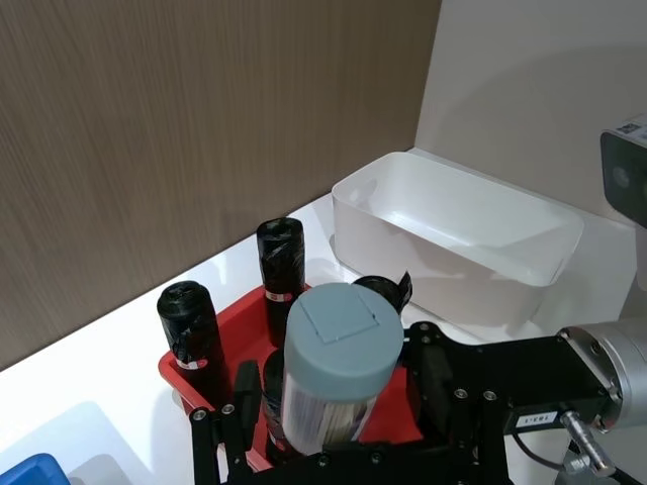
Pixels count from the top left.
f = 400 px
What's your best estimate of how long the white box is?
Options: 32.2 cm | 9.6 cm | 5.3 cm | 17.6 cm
32.2 cm
